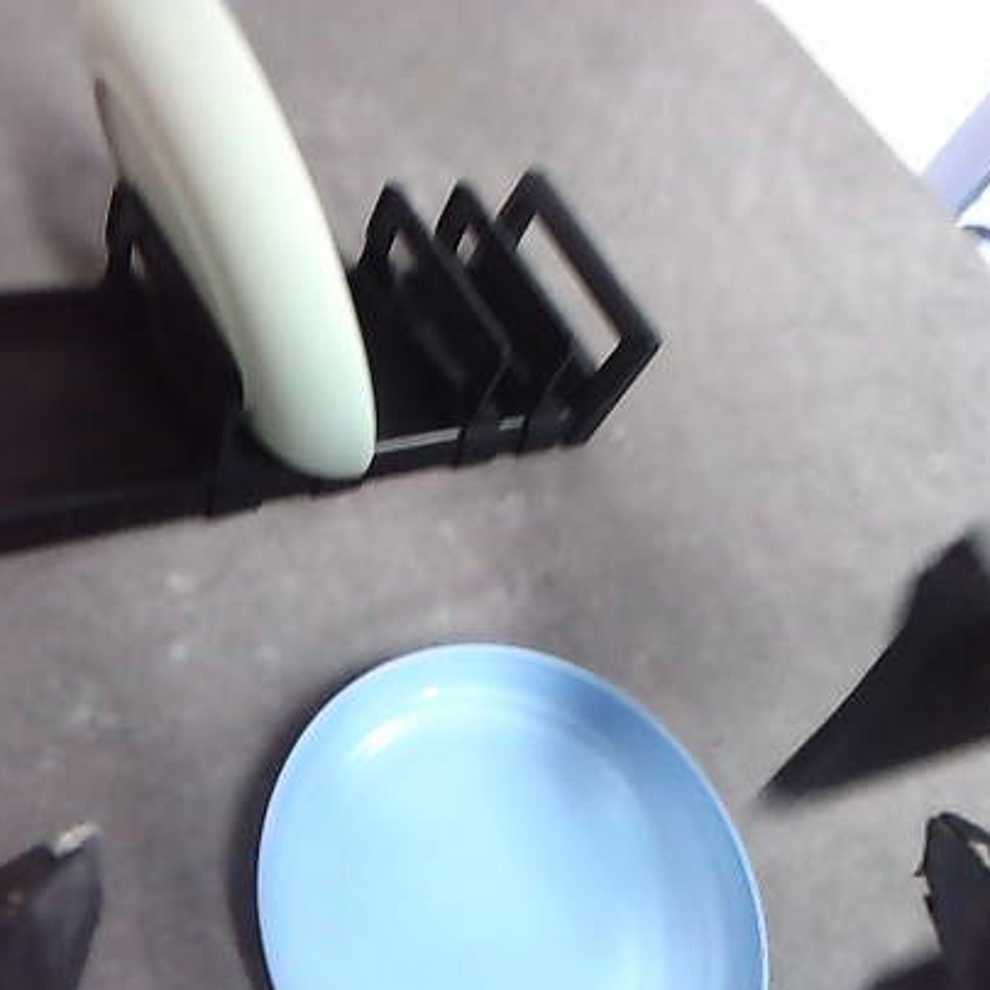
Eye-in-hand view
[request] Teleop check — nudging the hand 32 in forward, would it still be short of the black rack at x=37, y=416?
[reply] nope
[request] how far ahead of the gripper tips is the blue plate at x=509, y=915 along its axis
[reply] 240 mm
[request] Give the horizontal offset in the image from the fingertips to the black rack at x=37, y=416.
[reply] left: 189 mm
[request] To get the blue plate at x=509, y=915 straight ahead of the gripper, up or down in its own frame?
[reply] down
